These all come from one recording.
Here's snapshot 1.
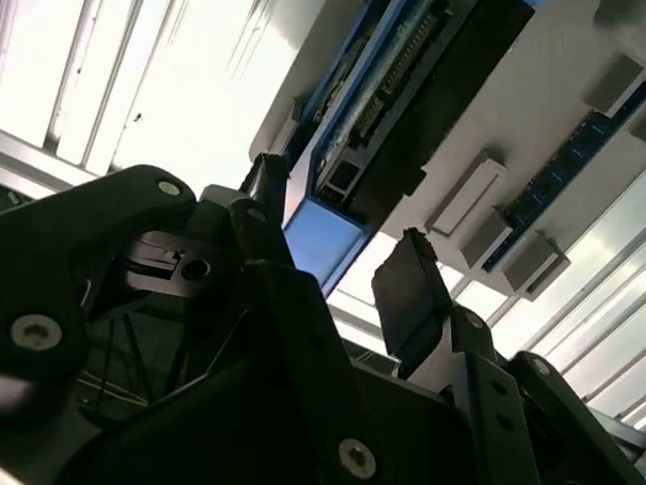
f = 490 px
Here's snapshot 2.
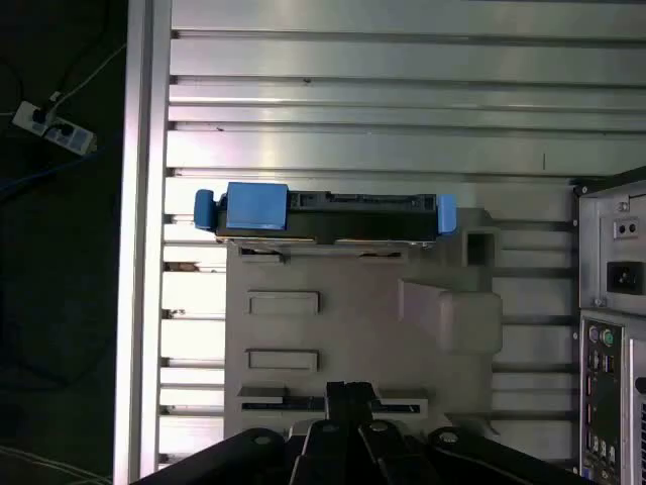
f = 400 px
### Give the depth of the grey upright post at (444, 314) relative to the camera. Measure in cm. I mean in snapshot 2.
19.2 cm

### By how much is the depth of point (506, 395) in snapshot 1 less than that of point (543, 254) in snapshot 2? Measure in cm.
24.3 cm

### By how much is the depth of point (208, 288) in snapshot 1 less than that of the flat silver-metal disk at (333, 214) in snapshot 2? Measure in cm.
7.7 cm

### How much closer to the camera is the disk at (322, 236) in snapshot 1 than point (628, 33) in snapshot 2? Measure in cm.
20.0 cm

